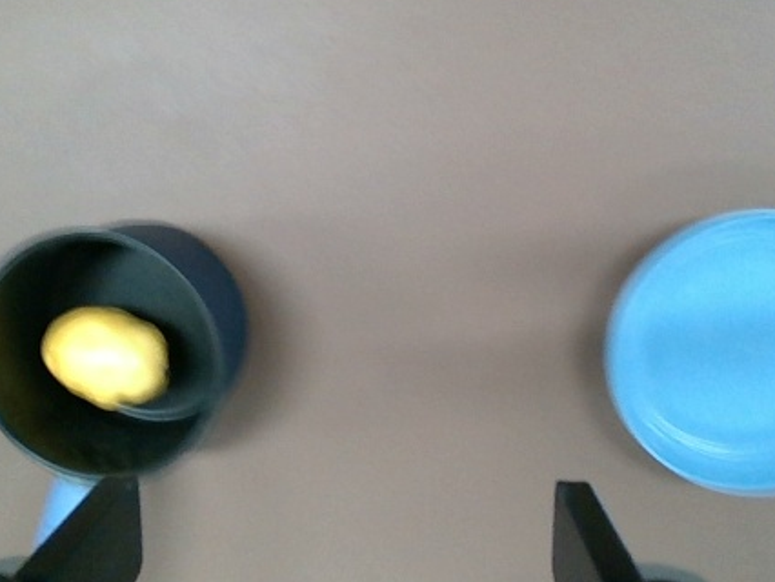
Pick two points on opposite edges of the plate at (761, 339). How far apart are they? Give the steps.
Real span ≈ 20.0 cm
Edges: (761, 210), (761, 493)
Apparent span = 493 - 210 = 283 px
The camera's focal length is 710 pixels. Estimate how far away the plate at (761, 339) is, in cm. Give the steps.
Depth = focal length · real span / apparent span = 710 · 20.0 / 283 = 50.2 cm
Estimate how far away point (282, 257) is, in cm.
51.8
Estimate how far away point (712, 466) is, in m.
0.50
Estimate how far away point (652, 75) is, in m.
0.48
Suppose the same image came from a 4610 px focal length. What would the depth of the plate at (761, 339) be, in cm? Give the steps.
Depth = focal length · real span / apparent span = 4610 · 20.0 / 283 = 325.8 cm
